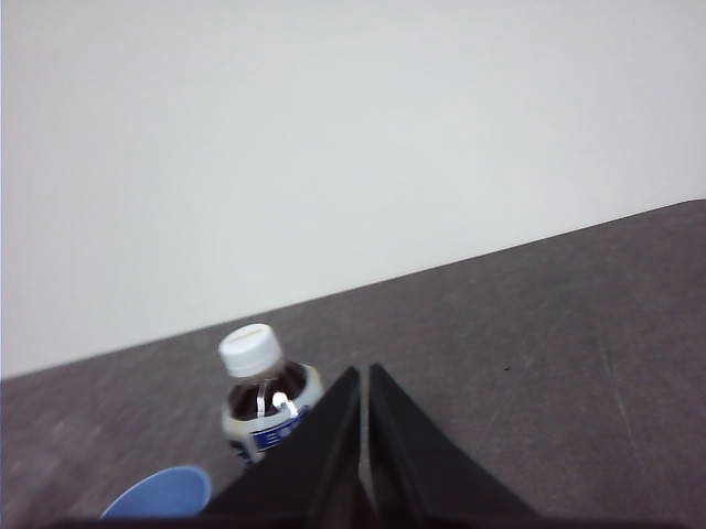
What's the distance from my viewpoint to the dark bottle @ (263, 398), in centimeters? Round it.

27 cm

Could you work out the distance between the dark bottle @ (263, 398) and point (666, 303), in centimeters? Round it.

46 cm

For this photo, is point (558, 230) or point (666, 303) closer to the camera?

point (666, 303)

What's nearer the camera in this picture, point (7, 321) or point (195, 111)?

point (195, 111)

